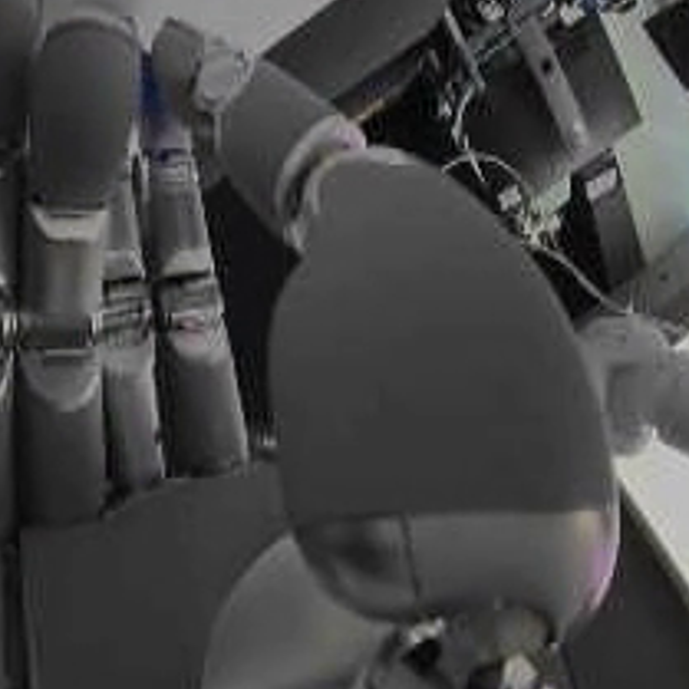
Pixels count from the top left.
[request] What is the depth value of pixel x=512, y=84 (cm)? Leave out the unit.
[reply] 115.7
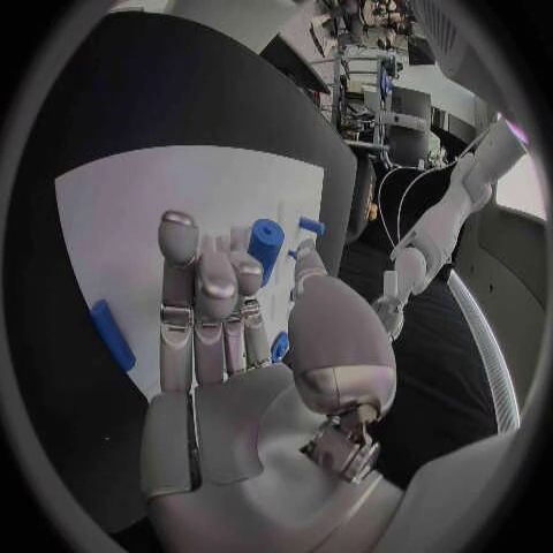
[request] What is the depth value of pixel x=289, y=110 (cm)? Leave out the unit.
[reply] 16.9
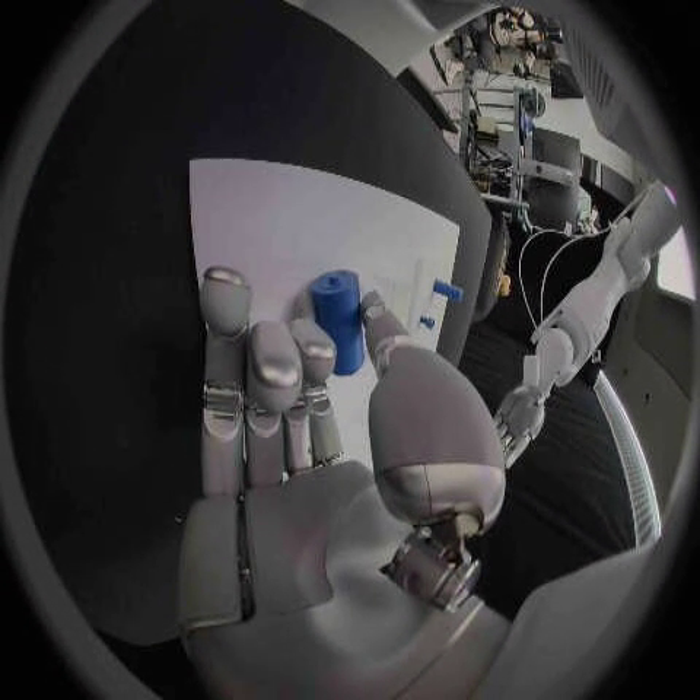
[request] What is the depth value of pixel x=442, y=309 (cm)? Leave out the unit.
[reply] 34.7
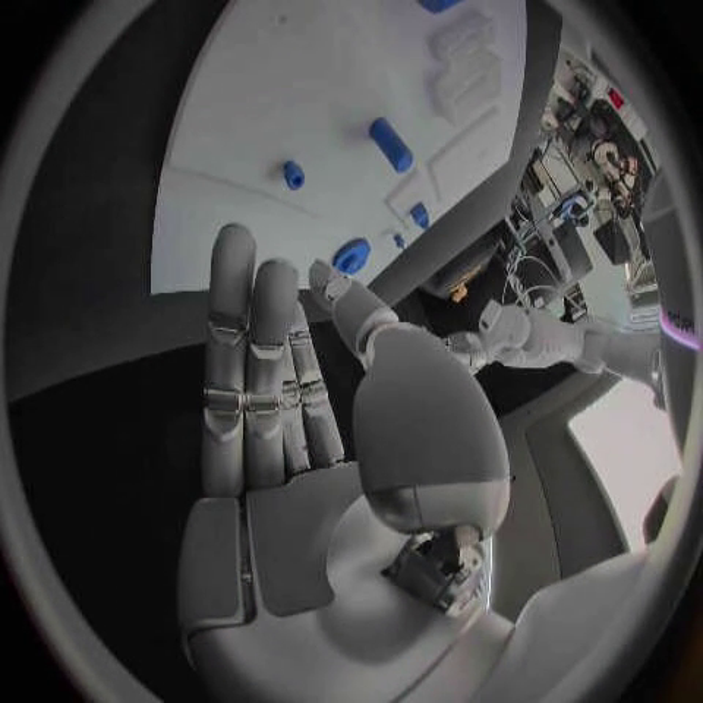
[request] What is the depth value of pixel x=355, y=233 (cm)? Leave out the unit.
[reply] 24.3
